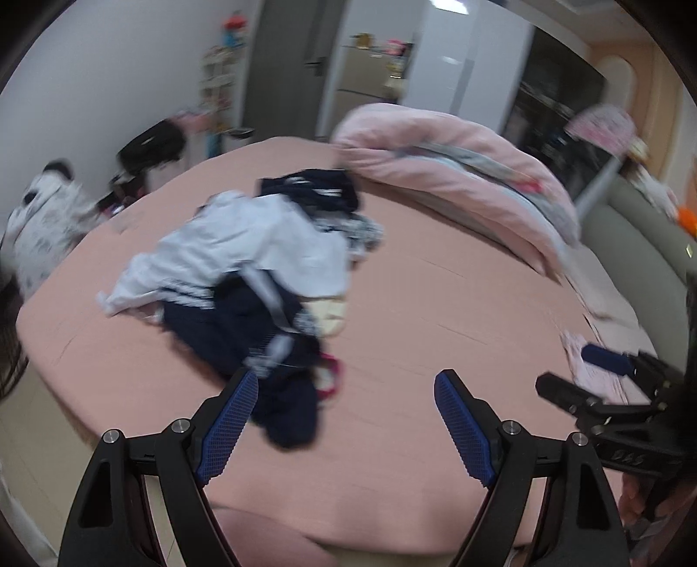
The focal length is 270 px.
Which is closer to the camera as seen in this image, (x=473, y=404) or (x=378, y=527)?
(x=473, y=404)

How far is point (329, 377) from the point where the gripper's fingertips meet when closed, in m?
0.187

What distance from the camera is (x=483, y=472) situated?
0.061 metres

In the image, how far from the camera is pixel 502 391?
0.363 metres

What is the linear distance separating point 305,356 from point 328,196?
31.1cm

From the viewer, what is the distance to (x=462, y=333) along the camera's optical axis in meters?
0.438

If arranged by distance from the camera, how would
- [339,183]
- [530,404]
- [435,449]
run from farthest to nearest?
1. [339,183]
2. [530,404]
3. [435,449]

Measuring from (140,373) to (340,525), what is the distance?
0.968ft

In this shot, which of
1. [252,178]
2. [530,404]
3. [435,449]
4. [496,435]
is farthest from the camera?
[252,178]

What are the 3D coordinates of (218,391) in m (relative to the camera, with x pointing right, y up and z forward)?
(-0.148, -0.109, 0.279)

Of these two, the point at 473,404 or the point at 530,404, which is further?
the point at 530,404

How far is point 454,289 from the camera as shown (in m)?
0.523

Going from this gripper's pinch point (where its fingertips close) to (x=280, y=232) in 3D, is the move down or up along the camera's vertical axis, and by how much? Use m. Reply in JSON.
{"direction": "up", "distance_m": 0.126}

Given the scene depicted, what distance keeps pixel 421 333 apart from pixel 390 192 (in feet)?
1.855

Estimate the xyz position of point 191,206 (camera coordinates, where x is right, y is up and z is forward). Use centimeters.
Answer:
(-36.4, 22.0, 54.2)

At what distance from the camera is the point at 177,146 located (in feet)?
4.355

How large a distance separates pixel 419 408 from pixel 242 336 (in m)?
0.236

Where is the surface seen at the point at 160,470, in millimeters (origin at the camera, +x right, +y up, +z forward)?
(-52, -48, 51)

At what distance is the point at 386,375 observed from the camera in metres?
0.349

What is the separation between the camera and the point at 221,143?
67.01 inches

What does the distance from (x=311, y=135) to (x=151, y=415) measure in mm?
2450

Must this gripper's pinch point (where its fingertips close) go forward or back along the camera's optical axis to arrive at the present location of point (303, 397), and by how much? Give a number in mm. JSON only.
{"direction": "forward", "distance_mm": 128}

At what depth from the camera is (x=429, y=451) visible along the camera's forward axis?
0.280m

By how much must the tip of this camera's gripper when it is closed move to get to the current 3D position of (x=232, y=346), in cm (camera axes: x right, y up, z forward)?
(-11.6, -1.5, 13.1)

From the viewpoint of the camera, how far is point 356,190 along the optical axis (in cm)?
52.7

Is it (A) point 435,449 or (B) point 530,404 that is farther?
(B) point 530,404

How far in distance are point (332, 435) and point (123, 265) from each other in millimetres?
462
